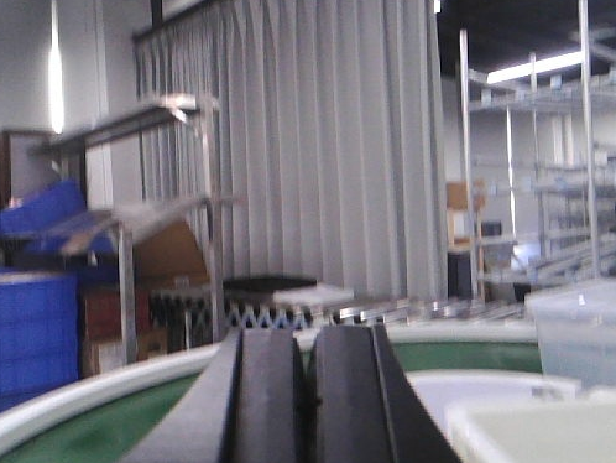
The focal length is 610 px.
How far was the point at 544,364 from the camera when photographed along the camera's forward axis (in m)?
1.25

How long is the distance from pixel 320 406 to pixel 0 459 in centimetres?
113.4

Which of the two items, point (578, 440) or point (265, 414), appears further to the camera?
point (578, 440)

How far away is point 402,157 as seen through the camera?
9.446ft

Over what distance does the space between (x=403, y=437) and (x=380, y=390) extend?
0.036ft

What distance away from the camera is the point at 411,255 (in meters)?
3.01

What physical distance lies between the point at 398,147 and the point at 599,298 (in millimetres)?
1687

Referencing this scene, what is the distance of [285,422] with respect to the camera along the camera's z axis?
0.09 meters

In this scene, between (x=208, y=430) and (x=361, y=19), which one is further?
(x=361, y=19)

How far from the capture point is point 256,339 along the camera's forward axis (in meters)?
0.11

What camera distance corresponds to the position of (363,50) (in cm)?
280.3

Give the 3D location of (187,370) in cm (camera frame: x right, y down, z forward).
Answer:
(-29.7, 34.4, 152.6)

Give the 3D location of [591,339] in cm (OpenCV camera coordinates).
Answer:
(53.5, 20.4, 117.0)

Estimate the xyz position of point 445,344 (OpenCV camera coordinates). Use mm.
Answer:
(391, 321, 1749)

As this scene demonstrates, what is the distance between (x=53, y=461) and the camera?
3.343 feet

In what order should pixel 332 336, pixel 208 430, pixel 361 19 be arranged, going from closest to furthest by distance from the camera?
1. pixel 208 430
2. pixel 332 336
3. pixel 361 19

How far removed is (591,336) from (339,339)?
47.29 inches

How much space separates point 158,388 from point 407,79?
179.8cm

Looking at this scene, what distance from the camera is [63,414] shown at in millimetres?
1231

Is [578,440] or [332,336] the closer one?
[332,336]

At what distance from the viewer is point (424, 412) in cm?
9.2

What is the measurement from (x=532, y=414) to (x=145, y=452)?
1.331ft

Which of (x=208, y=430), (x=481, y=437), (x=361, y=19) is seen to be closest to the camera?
(x=208, y=430)
